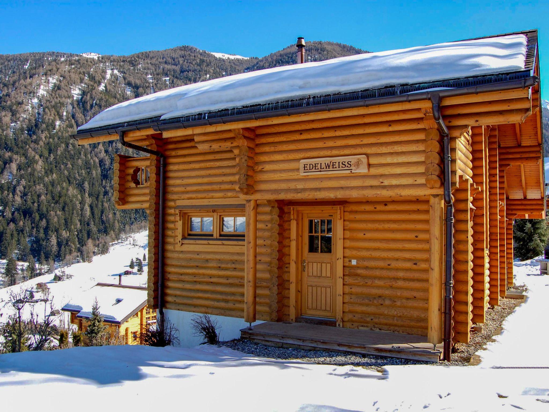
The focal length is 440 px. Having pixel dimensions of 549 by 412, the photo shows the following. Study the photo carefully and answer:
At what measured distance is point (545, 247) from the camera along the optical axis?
3177cm

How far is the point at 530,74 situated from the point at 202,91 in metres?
5.55

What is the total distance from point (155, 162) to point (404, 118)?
663 cm

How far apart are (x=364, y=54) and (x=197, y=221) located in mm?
5477

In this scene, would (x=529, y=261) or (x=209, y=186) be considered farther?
(x=529, y=261)

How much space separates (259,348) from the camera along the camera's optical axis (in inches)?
300

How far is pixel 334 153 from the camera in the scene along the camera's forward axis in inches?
292

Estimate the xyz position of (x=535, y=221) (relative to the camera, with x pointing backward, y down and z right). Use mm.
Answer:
(-32031, 1166, 19105)

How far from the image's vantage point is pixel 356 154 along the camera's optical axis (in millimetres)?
7238

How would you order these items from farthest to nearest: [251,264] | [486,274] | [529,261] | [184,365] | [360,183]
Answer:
1. [529,261]
2. [486,274]
3. [251,264]
4. [360,183]
5. [184,365]

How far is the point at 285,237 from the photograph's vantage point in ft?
30.9

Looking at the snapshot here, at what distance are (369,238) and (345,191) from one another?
163 centimetres

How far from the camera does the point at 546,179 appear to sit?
94.6ft

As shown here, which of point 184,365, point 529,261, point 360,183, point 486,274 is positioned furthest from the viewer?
point 529,261

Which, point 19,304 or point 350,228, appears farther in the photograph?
point 19,304

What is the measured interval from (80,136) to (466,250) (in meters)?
8.73

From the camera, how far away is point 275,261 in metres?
9.27

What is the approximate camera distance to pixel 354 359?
6.69m

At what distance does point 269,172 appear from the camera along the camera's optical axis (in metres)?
8.06

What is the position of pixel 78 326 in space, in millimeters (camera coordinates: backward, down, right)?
(-25141, 6917, -11256)

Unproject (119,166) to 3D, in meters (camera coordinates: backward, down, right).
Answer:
(-11.70, -1.06, -4.14)

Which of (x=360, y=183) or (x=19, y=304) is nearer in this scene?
(x=360, y=183)

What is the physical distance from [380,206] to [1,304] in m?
65.0
